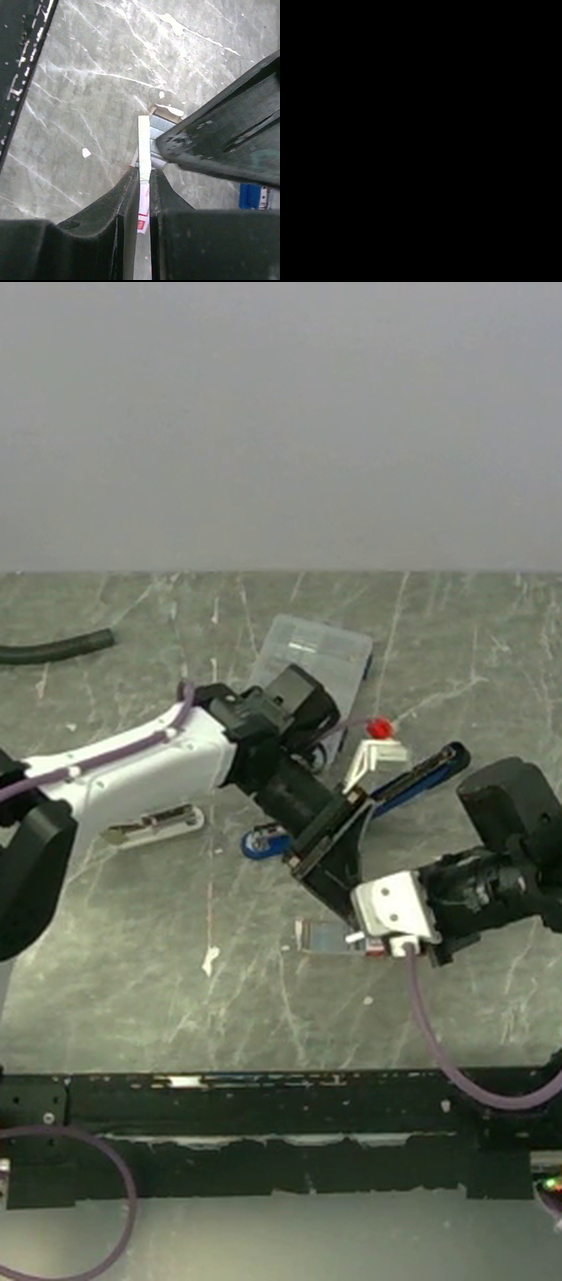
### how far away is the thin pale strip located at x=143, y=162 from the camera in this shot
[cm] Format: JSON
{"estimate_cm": 14.0}

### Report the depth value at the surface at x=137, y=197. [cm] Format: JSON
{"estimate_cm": 12.4}

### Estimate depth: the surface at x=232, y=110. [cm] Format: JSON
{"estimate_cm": 13.2}

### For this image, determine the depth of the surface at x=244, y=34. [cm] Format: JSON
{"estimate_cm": 34.3}

